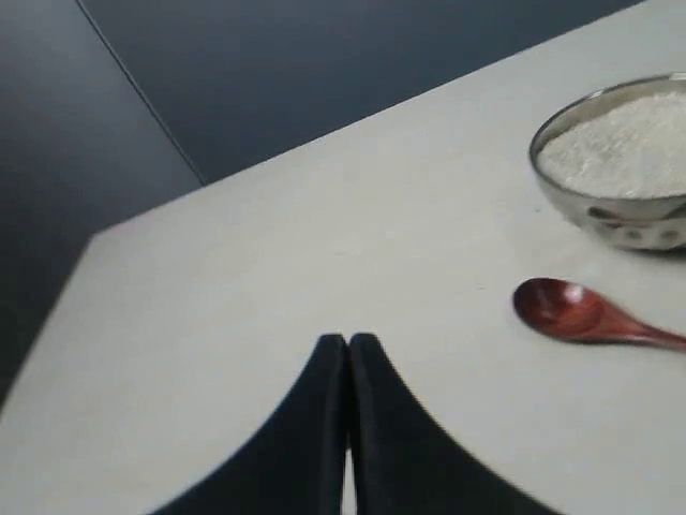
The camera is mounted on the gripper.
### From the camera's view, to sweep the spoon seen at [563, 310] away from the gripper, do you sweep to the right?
yes

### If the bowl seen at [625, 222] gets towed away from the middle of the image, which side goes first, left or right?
right

